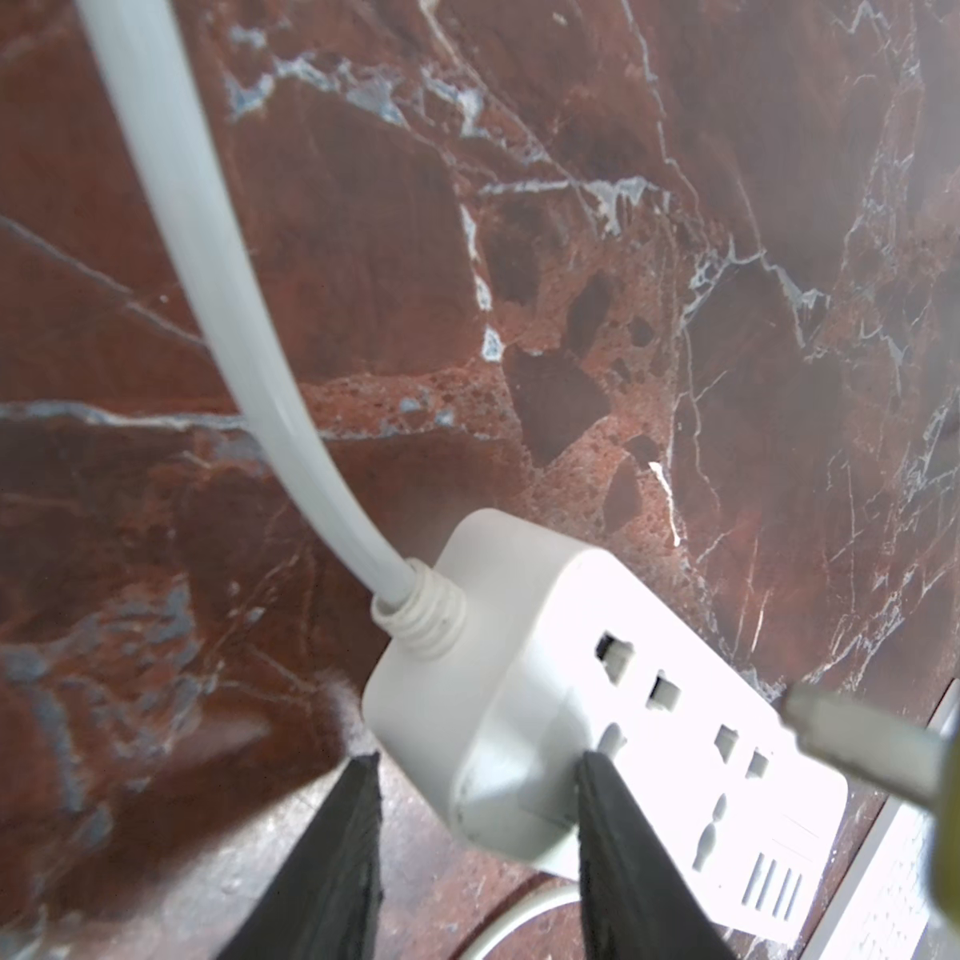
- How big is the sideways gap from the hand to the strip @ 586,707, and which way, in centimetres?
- right by 1.9 cm
